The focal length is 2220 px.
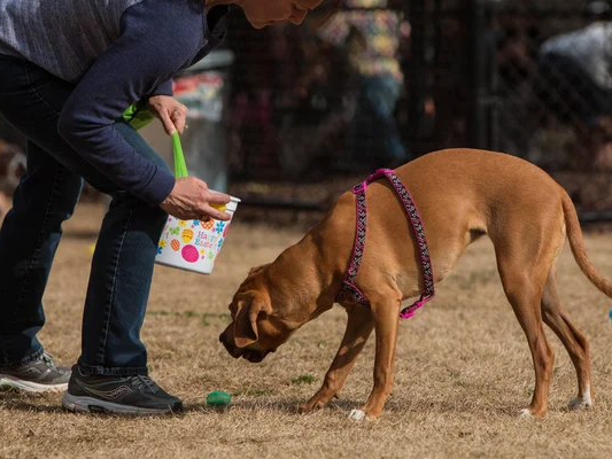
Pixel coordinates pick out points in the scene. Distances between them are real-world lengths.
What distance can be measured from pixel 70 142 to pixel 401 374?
2.46 meters

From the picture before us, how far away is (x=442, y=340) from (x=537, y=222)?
107 inches

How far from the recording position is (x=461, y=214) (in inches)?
292

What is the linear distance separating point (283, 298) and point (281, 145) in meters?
11.7

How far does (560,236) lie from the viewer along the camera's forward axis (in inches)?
291

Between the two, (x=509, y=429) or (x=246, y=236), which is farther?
(x=246, y=236)

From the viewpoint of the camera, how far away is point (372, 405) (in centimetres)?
728

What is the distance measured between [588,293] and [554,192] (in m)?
4.85

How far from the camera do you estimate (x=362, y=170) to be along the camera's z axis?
60.8 feet

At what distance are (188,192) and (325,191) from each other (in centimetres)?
1204

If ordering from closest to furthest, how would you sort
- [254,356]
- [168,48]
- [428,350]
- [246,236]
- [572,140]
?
[168,48]
[254,356]
[428,350]
[246,236]
[572,140]

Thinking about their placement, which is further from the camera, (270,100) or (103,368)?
(270,100)

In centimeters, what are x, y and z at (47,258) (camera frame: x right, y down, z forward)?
(-93, 11, 800)

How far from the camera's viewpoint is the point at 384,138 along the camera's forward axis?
18.5 m

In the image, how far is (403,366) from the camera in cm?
898

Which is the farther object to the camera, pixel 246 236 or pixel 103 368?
pixel 246 236

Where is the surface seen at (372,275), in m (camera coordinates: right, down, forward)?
(0.22, 0.15, 7.33)

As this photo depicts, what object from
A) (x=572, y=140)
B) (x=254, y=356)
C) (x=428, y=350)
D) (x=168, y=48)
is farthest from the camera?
(x=572, y=140)

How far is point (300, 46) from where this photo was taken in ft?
62.1

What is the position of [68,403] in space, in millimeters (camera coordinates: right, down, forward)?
(-817, 598, 7648)

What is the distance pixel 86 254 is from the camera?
1563cm

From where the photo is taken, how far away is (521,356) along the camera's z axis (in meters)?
9.24

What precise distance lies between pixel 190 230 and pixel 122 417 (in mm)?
707
